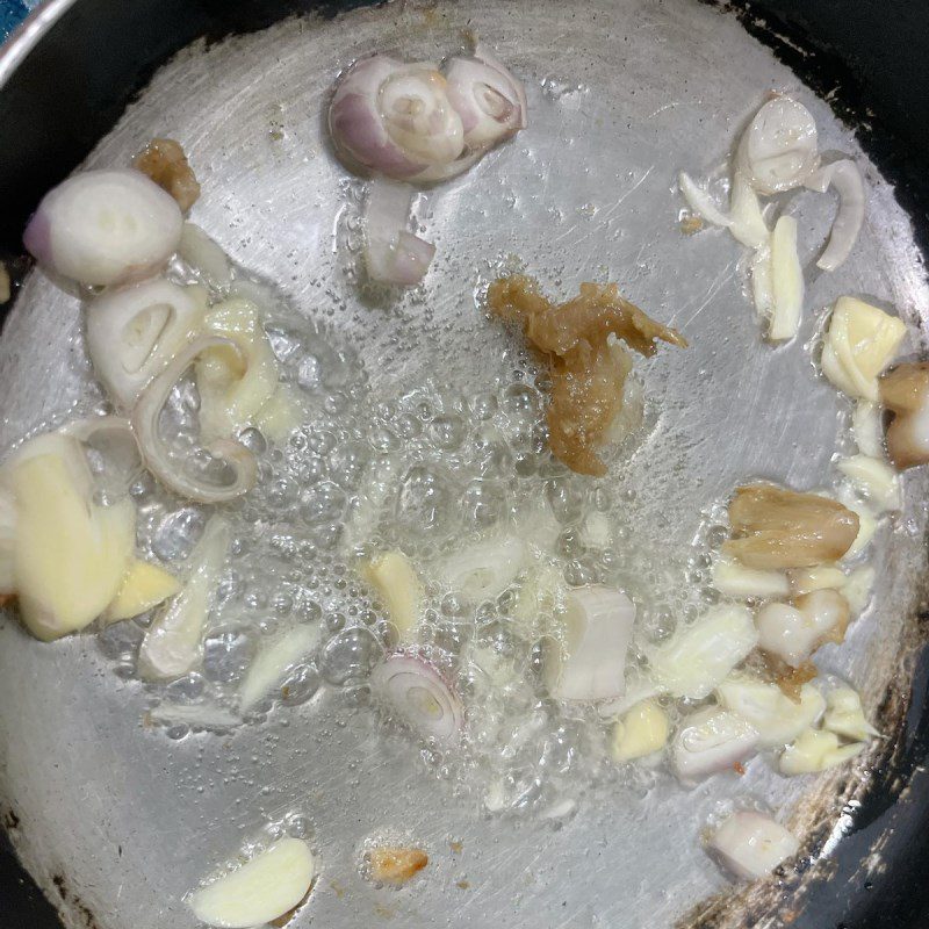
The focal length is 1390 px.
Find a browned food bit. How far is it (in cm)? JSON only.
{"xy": [581, 358], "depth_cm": 25.8}
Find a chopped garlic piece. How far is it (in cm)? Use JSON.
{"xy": [232, 374], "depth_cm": 25.7}
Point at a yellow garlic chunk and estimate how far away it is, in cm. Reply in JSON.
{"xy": [859, 346], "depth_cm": 28.0}
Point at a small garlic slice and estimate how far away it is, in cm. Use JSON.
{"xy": [785, 281], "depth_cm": 28.0}
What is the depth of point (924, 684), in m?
0.293
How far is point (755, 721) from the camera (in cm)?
27.6
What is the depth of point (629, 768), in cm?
27.6
